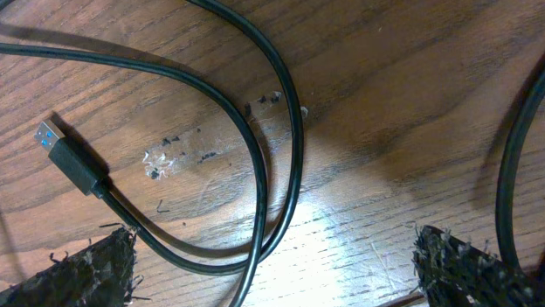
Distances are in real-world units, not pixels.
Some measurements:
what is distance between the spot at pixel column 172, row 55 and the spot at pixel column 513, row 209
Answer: 14.8 cm.
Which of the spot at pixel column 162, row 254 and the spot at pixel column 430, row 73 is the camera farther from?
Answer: The spot at pixel column 162, row 254.
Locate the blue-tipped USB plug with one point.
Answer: column 66, row 154
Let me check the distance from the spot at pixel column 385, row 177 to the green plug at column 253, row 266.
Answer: Green plug not found.
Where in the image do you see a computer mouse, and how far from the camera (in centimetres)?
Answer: No computer mouse visible.
